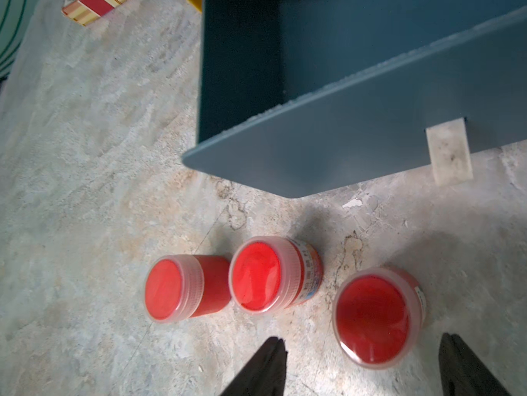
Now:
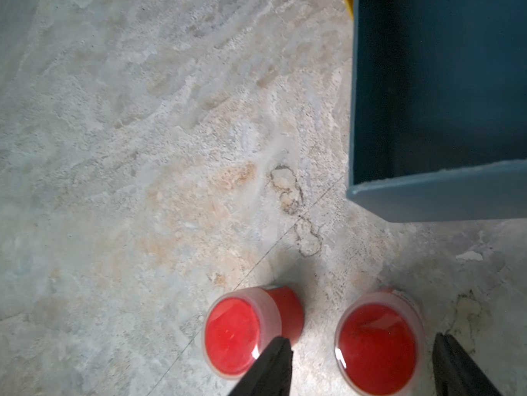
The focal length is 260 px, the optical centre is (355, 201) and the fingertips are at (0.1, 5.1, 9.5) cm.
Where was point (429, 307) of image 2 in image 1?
[325, 251]
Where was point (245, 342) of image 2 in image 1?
[171, 293]
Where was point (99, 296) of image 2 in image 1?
[90, 294]
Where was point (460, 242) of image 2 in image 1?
[345, 193]
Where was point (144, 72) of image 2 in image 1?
[118, 108]
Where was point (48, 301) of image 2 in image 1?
[53, 306]
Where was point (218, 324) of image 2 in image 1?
[153, 283]
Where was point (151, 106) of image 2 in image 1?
[123, 134]
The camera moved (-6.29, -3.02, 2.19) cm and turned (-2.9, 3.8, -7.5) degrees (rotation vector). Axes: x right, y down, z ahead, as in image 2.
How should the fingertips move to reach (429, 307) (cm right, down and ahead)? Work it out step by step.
In image 1: (325, 251)
Lens distortion: small
With the camera's turn undone = (325, 251) rotated by (2.9, -3.8, 7.5) degrees = (302, 232)
Parallax in x = 302 − 429 = -127 px
Pixels from centre = 302 − 355 = -53 px
Depth = (focal length × move right − pixels from centre × move ahead) / parallax = (260 × (-6.29) − (-53) × 2.19) / (-127) = (-1635.4 − (-116.07)) / (-127) = -1519.33 / (-127) = 12.0 cm
Right of the camera ≈ 3.4 cm
Down from the camera ≈ 4.6 cm
Offset = (right, down, depth) − fingertips = (3.4, 4.6, 12.0) − (0.1, 5.1, 9.5) = (3.3, -0.5, 2.5) cm
Between the fingers? no
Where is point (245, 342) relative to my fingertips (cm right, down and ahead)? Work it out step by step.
In image 1: (171, 293)
Lens distortion: small
With the camera's turn undone = (171, 293) rotated by (2.9, -3.8, 7.5) degrees = (137, 256)
Parallax in x = 137 − 245 = -108 px
Pixels from centre = 137 − 355 = -218 px
Depth = (focal length × move right − pixels from centre × move ahead) / parallax = (260 × (-6.29) − (-218) × 2.19) / (-108) = (-1635.4 − (-477.42)) / (-108) = -1157.98 / (-108) = 10.7 cm
Right of the camera ≈ -4.6 cm
Down from the camera ≈ 5.4 cm
Offset = (right, down, depth) − fingertips = (-4.6, 5.4, 10.7) − (0.1, 5.1, 9.5) = (-4.7, 0.3, 1.2) cm
Between the fingers? maybe
